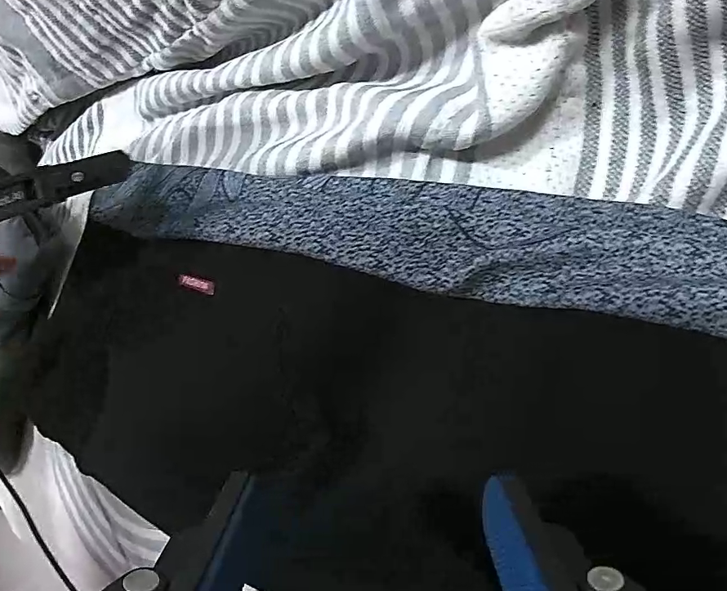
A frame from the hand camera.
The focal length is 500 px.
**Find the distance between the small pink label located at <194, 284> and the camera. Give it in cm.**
Around 24.8 cm

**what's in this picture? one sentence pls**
A black garment with a mottled blue-grey band lies on striped grey and white fabric, with gripper fingers at the bottom edge and part of another dark tool at the left.

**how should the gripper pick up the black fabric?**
Pinch a fold of it gently and lift slowly so it doesn't drag the fabric underneath.

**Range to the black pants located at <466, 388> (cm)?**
Around 17.7 cm

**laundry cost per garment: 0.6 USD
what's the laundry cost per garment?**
It's 0.6 USD per garment.

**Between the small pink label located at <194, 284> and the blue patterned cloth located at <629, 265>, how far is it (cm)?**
Around 19.9 cm

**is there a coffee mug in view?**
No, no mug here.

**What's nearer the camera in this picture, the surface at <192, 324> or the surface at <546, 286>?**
The surface at <546, 286>

